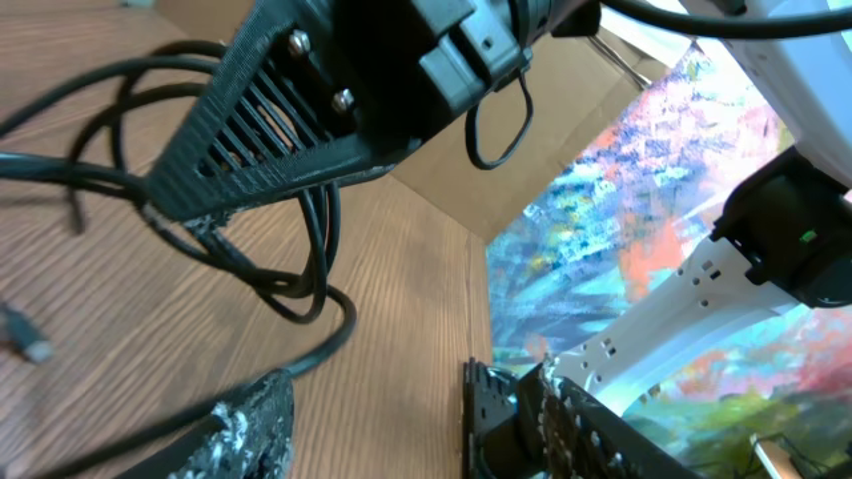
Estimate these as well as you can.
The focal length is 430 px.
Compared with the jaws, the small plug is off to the left.
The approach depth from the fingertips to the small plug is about eighteen centimetres.
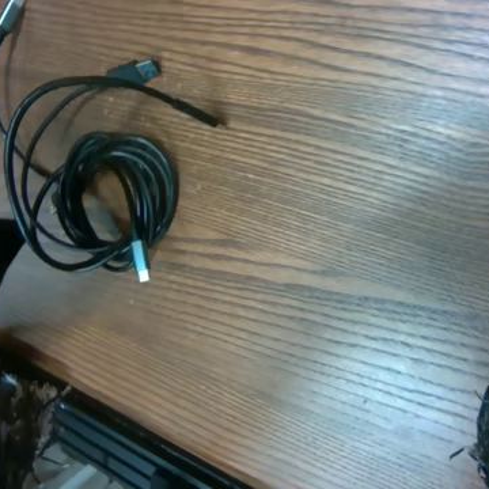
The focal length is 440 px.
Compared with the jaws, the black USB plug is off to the left.
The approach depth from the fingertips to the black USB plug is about twenty-five centimetres.
